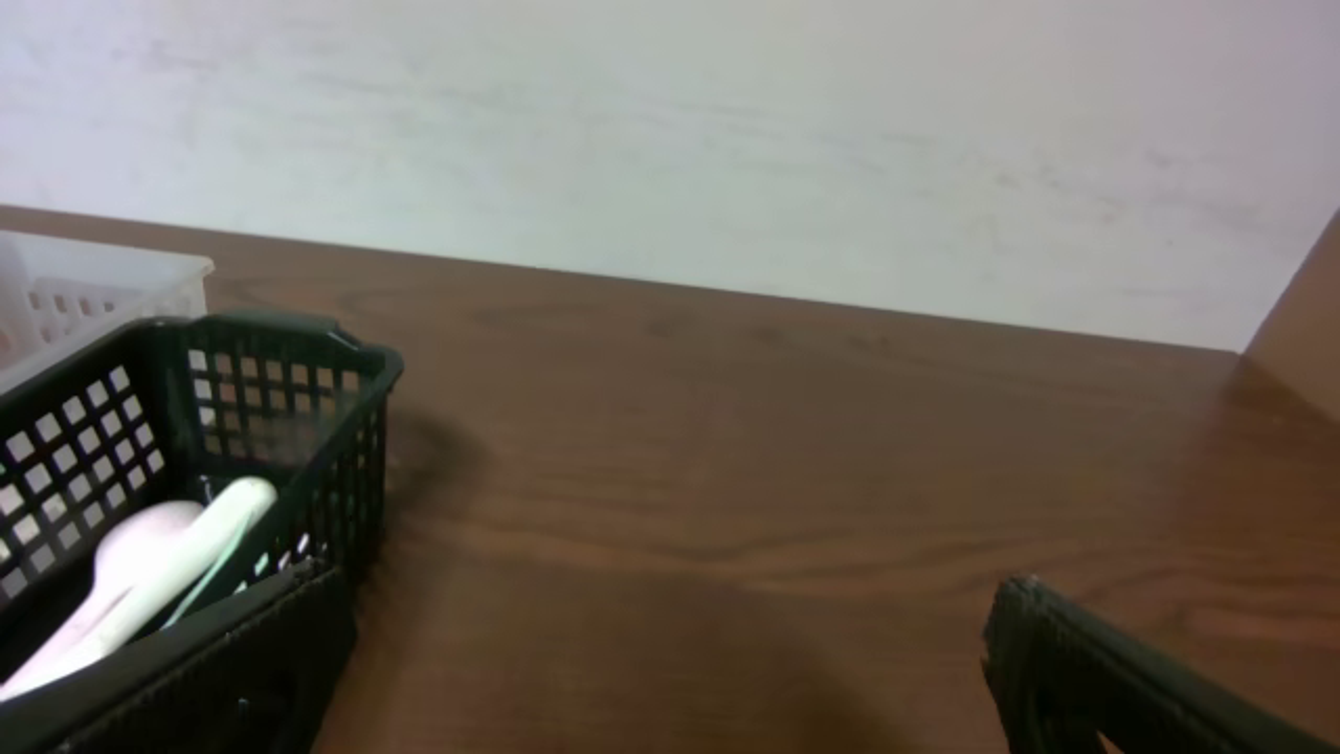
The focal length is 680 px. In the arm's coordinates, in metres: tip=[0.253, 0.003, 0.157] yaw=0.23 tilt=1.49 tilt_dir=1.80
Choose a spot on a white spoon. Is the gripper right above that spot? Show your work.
White spoon: pixel (132, 545)
Spot straight below the gripper: below the image
Gap right in the image ≈ -0.216 m
Gap up in the image ≈ 0.144 m
Image right, in the arm's axes = (cos(yaw), sin(yaw)) = (cos(0.23), sin(0.23)) = (0.974, 0.228)
Image up, in the arm's axes = (-sin(yaw), cos(yaw)) = (-0.228, 0.974)
Move = gap right × image right + gap up × image up = -0.216 × (0.974, 0.228) + 0.144 × (-0.228, 0.974) = (-0.243, 0.091) m
New position = tip + move = (0.253, 0.003) + (-0.243, 0.091) = (0.010, 0.094) m
Length of the move = √((-0.243)² + 0.091²) = 0.259 m
Lined up (within 0.02 m)? 0.259 ≥ 0.02, so no
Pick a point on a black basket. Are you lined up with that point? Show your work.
Black basket: pixel (206, 401)
Spot straight below the gripper: below the image
Gap right in the image ≈ -0.210 m
Gap up in the image ≈ 0.202 m
Image right, in the arm's axes = (cos(yaw), sin(yaw)) = (cos(0.23), sin(0.23)) = (0.974, 0.228)
Image up, in the arm's axes = (-sin(yaw), cos(yaw)) = (-0.228, 0.974)
Move = gap right × image right + gap up × image up = -0.210 × (0.974, 0.228) + 0.202 × (-0.228, 0.974) = (-0.251, 0.149) m
New position = tip + move = (0.253, 0.003) + (-0.251, 0.149) = (0.002, 0.152) m
Length of the move = √((-0.251)² + 0.149²) = 0.292 m
Lined up (within 0.02 m)? 0.292 ≥ 0.02, so no
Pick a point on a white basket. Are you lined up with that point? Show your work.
White basket: pixel (80, 285)
Spot straight below the gripper: below the image
Gap right in the image ≈ -0.299 m
Gap up in the image ≈ 0.256 m
Image right, in the arm's axes = (cos(yaw), sin(yaw)) = (cos(0.23), sin(0.23)) = (0.974, 0.228)
Image up, in the arm's axes = (-sin(yaw), cos(yaw)) = (-0.228, 0.974)
Move = gap right × image right + gap up × image up = -0.299 × (0.974, 0.228) + 0.256 × (-0.228, 0.974) = (-0.350, 0.181) m
New position = tip + move = (0.253, 0.003) + (-0.350, 0.181) = (-0.097, 0.184) m
Length of the move = √((-0.350)² + 0.181²) = 0.394 m
Lined up (within 0.02 m)? 0.394 ≥ 0.02, so no
